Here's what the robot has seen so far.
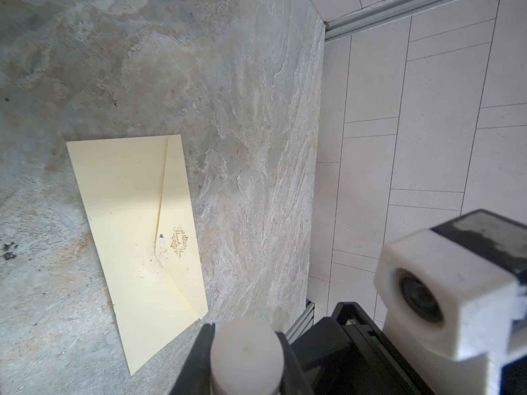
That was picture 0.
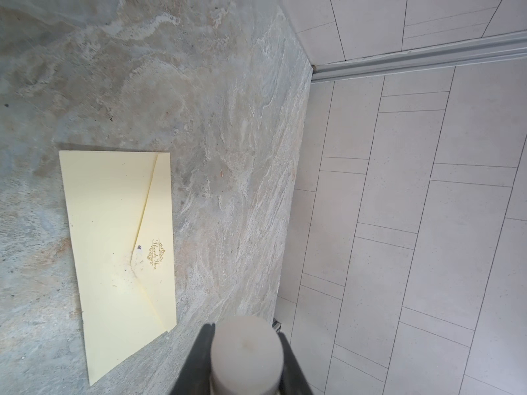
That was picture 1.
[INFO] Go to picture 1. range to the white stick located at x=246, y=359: 6.3 centimetres.
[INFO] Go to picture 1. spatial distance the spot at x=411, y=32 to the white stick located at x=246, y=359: 67.2 centimetres.
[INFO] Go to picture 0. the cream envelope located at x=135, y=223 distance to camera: 20.1 centimetres.
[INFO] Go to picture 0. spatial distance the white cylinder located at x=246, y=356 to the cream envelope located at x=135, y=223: 18.4 centimetres.
